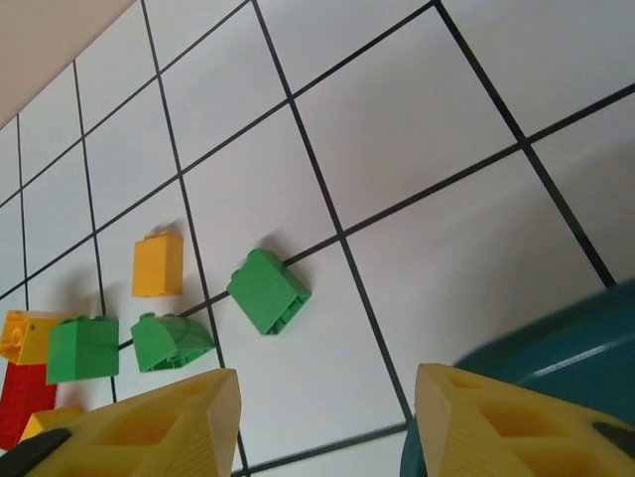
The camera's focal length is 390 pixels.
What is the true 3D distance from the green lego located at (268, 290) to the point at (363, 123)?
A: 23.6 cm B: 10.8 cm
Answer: B
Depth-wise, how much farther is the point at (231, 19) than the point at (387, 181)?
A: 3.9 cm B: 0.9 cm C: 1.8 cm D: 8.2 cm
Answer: D
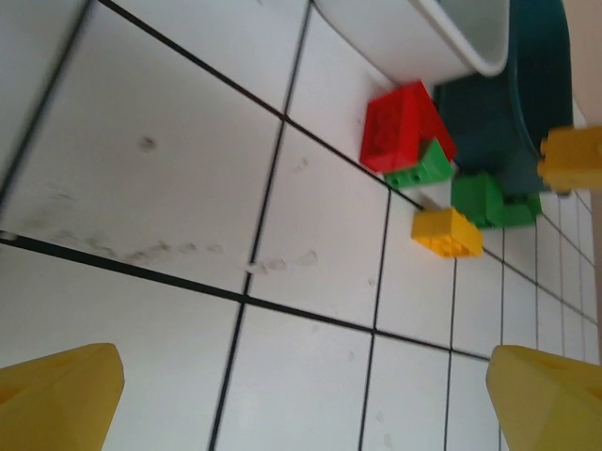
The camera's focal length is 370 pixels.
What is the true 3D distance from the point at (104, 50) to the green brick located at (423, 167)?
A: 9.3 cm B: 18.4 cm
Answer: B
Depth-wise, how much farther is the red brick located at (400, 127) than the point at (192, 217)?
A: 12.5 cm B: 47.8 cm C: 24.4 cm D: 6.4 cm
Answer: D
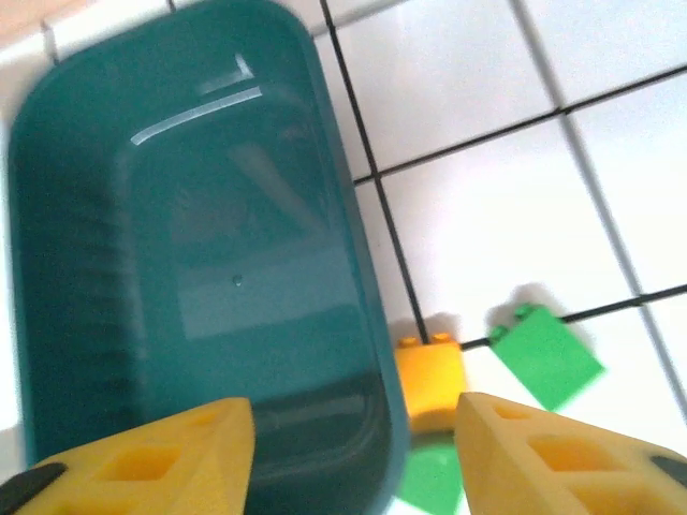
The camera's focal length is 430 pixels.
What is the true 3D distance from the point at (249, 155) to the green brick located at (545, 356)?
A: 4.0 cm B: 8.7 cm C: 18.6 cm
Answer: C
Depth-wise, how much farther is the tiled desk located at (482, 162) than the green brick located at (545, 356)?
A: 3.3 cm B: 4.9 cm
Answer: A
